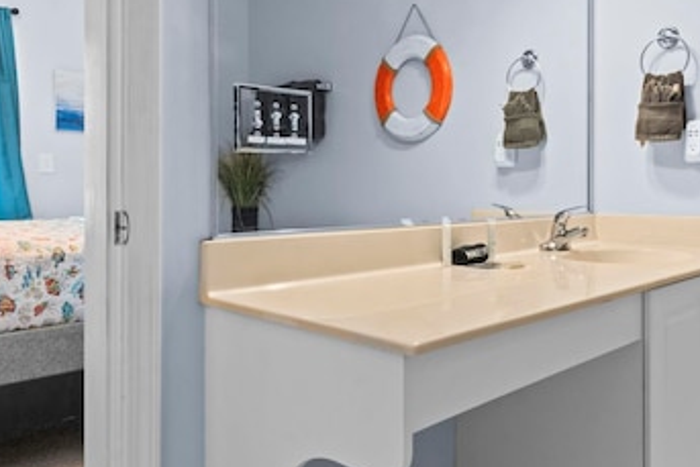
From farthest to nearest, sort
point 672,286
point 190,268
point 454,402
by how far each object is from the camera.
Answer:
point 672,286 > point 190,268 > point 454,402

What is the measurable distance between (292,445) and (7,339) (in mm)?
1741

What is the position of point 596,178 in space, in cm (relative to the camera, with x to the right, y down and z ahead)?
(92, -21, 238)

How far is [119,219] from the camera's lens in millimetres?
1227

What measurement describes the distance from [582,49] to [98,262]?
1810mm

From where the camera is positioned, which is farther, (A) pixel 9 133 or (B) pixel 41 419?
(A) pixel 9 133

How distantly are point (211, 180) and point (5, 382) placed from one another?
1.61m

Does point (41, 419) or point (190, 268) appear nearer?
point (190, 268)

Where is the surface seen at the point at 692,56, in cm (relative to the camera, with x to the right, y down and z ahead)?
(115, -60, 209)

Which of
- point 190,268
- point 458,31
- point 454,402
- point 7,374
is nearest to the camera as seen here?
point 454,402

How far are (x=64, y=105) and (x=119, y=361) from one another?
3312mm

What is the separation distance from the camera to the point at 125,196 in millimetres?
1225

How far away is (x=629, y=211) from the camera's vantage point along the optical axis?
7.55 ft

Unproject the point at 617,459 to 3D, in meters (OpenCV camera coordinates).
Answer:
(0.62, 0.52, 1.53)

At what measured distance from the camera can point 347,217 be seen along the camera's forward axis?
165 cm

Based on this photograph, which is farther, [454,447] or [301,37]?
[454,447]

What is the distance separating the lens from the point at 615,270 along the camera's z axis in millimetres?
1646

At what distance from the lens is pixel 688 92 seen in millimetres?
2120

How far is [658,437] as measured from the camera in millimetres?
1497

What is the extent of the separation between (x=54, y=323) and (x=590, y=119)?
7.05ft

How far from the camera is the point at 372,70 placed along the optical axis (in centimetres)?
171

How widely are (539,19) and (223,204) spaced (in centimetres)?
138

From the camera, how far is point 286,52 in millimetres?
1507
